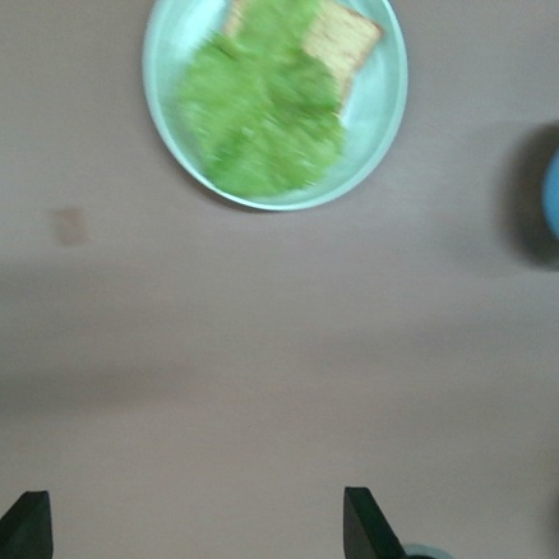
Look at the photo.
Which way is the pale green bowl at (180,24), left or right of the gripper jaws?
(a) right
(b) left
b
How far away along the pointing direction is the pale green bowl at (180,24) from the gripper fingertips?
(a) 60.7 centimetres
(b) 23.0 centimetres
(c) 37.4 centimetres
b
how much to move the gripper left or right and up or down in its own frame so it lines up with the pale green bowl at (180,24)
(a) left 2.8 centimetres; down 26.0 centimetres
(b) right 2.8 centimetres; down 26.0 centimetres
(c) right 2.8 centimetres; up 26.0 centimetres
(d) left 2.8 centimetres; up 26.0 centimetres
d
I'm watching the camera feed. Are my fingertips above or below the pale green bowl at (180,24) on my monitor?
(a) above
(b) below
b
